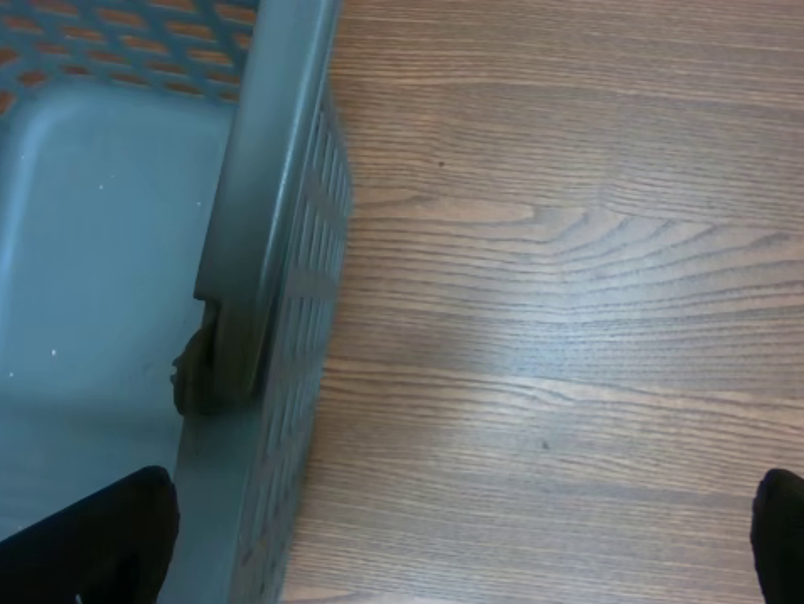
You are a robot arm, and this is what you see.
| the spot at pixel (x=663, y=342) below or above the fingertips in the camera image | Above |
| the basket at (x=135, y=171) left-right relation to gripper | Left |
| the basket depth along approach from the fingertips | 31.9 cm |
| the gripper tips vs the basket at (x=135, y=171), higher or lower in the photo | Lower |
